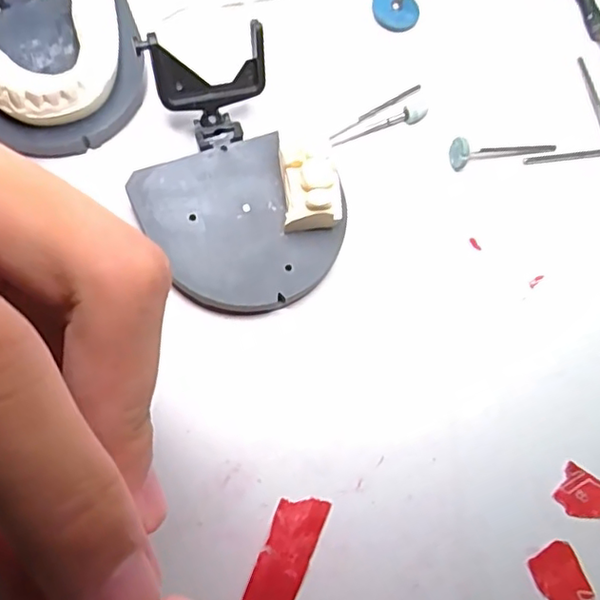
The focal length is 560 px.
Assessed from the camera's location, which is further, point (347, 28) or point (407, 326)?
point (347, 28)

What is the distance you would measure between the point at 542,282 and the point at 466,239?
3.1 centimetres

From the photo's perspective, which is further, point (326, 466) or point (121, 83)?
point (121, 83)

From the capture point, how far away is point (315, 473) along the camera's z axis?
7.12 inches

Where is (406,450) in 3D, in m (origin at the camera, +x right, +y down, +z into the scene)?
(0.035, 0.050, 0.185)

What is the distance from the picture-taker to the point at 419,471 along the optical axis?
0.183 metres

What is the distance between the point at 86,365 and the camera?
3.89 inches

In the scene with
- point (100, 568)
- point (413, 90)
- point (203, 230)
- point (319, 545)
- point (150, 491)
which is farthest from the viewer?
point (413, 90)

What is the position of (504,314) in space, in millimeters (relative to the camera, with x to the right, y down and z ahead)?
(72, 5, 203)

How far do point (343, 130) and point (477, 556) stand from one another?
0.157 meters

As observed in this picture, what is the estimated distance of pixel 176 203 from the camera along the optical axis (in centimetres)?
19.5

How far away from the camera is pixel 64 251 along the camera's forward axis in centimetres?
9.4

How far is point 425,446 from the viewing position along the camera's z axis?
0.186 m

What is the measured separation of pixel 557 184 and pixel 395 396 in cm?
10.4

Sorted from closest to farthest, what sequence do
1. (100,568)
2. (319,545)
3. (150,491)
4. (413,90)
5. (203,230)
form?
1. (100,568)
2. (150,491)
3. (319,545)
4. (203,230)
5. (413,90)

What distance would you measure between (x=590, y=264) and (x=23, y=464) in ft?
0.663

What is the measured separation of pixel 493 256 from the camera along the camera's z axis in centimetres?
20.9

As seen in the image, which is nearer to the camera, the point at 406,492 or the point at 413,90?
the point at 406,492

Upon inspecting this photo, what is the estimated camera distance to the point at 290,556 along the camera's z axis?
16.9 cm

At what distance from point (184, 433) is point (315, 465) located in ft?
0.144

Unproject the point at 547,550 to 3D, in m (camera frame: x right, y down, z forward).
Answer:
(0.078, 0.079, 0.176)

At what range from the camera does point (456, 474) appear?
0.603 ft

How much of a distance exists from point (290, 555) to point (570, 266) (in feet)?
0.466
